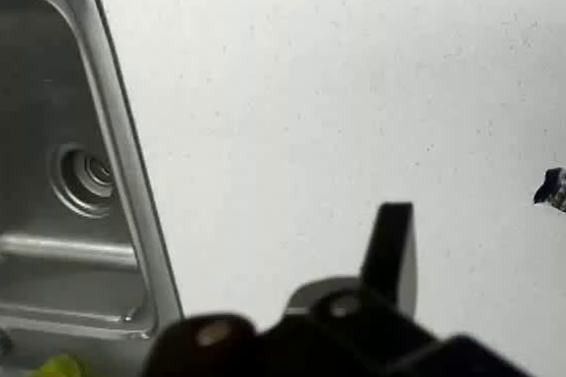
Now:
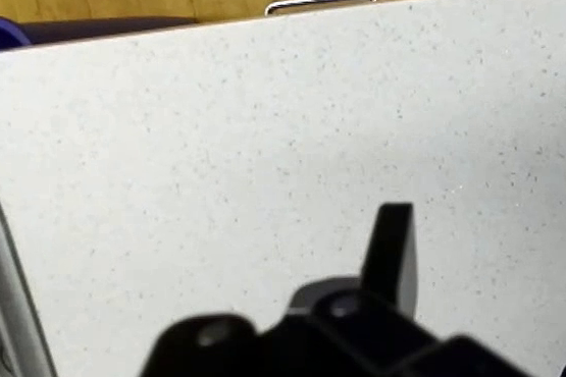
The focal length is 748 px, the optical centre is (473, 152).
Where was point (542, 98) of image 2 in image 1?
out of view
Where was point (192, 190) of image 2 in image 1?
[262, 33]
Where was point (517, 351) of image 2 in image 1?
[502, 178]
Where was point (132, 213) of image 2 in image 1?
[214, 48]
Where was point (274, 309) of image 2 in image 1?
[319, 132]
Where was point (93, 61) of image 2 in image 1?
out of view
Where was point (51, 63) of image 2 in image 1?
out of view
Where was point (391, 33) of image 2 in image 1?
out of view
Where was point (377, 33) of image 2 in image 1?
out of view
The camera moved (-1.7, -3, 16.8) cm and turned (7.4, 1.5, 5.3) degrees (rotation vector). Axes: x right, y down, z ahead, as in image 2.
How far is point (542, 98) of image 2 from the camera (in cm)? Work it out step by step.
Match in image 1: out of view, so can't triangulate
Depth by eye: about 50.6 cm
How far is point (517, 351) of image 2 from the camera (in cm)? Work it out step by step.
Match in image 1: (502, 178)
Lens distortion: small
Without the rotation = (502, 178) rotated by (-7.4, -1.5, -5.3) degrees = (489, 274)
Shift in y = 274 - 351 = -77 px
Pixels from centre = 274 - 152 = 122 px
Depth = (focal length * move down - pixels from centre * move ahead) / shift = (748 * (-3) - 122 * 16.8) / (-77) = (-2244 - 2049.6) / (-77) = -4293.6 / (-77) = 55.8 cm
